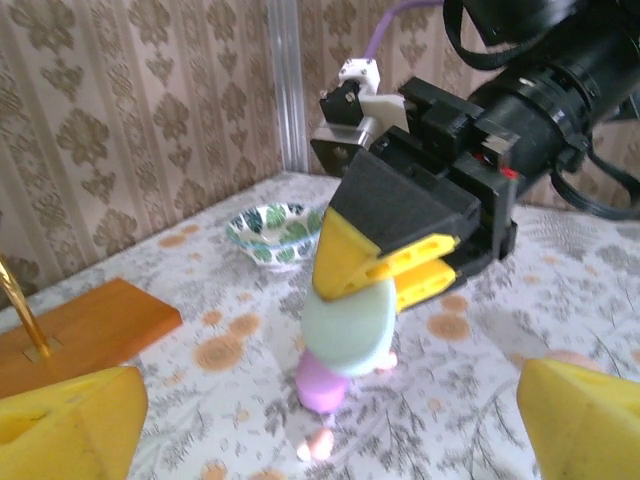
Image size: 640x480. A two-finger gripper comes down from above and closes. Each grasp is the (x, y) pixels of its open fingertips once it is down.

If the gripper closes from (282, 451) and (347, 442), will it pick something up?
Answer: Yes

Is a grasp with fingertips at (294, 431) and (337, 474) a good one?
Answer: Yes

